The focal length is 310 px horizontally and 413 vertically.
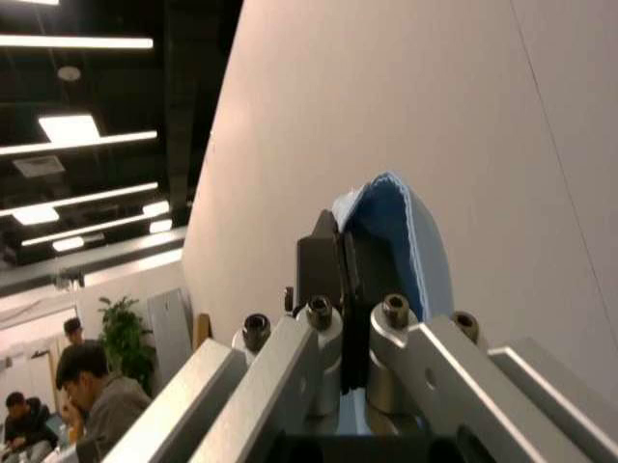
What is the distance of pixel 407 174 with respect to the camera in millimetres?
652

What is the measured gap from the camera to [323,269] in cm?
12.2
